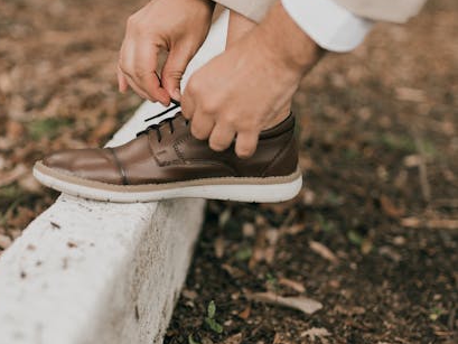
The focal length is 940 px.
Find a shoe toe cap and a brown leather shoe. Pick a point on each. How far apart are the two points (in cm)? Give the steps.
Shoe toe cap: pixel (85, 164), depth ≈ 102.6 cm
Brown leather shoe: pixel (177, 168), depth ≈ 104.6 cm
Offset in the image plane ≈ 10.0 cm
Depth offset = 104.6 - 102.6 = 2.0 cm
Total distance = √(offset in the image plane² + depth offset²) = √(10.0² + 2.0²) = 10.2 cm
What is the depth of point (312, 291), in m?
1.250
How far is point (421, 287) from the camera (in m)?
1.282
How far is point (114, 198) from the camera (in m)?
1.016
